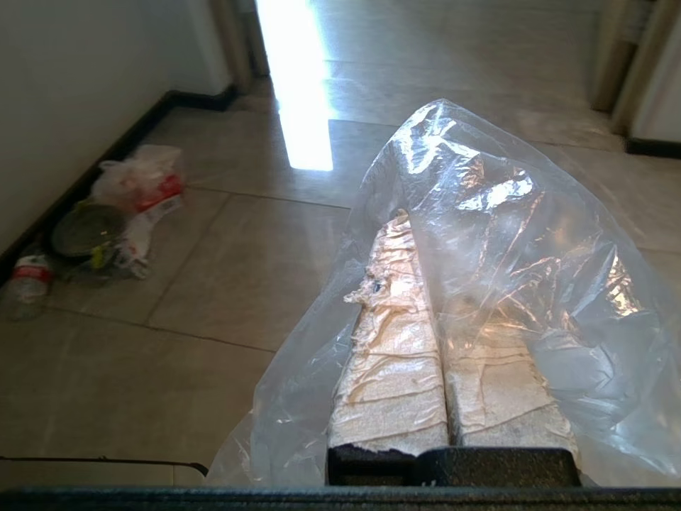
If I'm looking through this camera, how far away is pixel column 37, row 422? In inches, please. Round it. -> 33 in
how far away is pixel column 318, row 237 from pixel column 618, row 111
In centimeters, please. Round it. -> 92 cm
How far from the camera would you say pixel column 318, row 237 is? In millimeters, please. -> 1060 mm
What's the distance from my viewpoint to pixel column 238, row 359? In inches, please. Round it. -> 34 in
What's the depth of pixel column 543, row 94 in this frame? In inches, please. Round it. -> 55 in
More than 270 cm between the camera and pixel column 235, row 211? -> no
